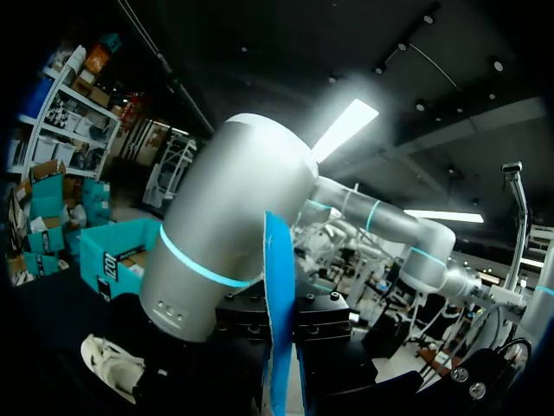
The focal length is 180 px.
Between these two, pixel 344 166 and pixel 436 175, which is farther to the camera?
pixel 344 166

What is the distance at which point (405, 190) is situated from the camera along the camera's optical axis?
3.456 m

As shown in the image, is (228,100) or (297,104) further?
(228,100)

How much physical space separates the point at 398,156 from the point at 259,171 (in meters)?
3.023

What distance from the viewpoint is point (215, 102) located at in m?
3.210

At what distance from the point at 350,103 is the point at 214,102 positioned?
121.71 inches

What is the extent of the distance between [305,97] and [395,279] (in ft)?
9.112

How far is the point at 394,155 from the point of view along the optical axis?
2398 mm

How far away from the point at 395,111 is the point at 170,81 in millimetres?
3821

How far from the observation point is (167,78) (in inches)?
88.33

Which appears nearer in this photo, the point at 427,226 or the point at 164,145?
the point at 427,226

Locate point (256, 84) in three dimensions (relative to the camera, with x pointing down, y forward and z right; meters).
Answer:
(-2.072, 2.393, -0.410)

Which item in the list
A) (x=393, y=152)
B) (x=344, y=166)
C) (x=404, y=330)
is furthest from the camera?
(x=344, y=166)

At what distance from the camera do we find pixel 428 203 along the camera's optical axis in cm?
336.1

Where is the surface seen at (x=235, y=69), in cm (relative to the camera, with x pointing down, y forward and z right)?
(-224.2, 213.6, -73.6)

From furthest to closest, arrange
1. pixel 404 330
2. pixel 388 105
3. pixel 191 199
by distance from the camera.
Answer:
pixel 388 105
pixel 404 330
pixel 191 199

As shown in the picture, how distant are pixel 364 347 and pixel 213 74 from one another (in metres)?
4.549

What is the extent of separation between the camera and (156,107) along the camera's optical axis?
2.836m

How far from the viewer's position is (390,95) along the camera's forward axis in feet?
5.155

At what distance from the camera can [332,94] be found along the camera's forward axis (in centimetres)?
206.2

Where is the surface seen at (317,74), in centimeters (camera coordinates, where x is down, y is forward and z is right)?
(-177.4, 182.3, 44.9)

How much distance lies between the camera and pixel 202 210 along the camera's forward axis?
9.8 cm

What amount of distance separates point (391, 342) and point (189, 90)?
540.4 centimetres
